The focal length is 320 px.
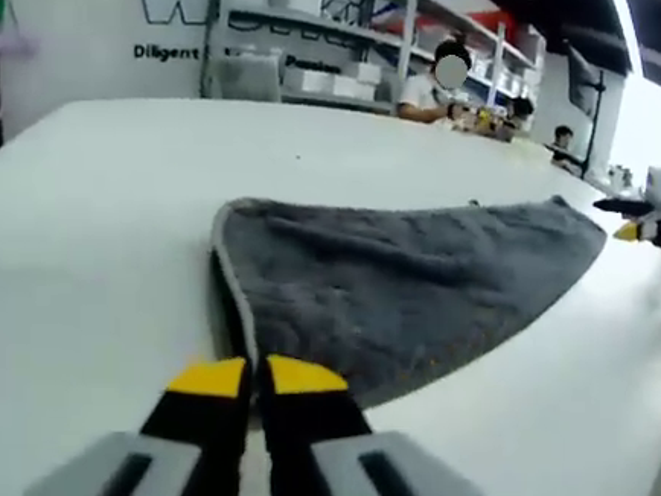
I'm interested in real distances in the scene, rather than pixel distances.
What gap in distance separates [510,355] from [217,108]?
2.447 ft

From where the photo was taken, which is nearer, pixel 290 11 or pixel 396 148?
pixel 396 148

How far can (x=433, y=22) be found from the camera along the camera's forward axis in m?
2.88

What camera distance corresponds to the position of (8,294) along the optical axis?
0.12m

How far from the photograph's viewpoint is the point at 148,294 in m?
0.16

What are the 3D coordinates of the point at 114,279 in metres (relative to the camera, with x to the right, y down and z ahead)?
(-0.131, 0.023, 0.164)

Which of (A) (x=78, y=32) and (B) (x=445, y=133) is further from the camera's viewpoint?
(A) (x=78, y=32)

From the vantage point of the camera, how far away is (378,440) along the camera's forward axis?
6.8cm

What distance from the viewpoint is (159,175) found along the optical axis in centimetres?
29.9

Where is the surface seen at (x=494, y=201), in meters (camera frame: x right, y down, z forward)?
(0.268, -0.065, 0.463)

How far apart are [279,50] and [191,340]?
226.5 cm

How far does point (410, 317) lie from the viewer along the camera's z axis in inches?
7.34

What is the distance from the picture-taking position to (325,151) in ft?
1.63

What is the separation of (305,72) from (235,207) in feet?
7.16

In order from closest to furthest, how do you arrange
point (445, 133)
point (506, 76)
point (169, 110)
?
point (169, 110), point (445, 133), point (506, 76)

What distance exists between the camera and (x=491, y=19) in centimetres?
334.8

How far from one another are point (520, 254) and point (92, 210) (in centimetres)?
41.2

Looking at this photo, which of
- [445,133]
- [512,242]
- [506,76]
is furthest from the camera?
[506,76]

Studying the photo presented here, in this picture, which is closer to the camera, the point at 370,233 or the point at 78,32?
the point at 370,233

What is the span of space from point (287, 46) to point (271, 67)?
1405mm

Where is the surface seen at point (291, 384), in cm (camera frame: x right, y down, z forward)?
(-1.1, 4.5, 9.7)

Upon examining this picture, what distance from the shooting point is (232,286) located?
15.6cm

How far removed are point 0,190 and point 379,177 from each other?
1.565 ft
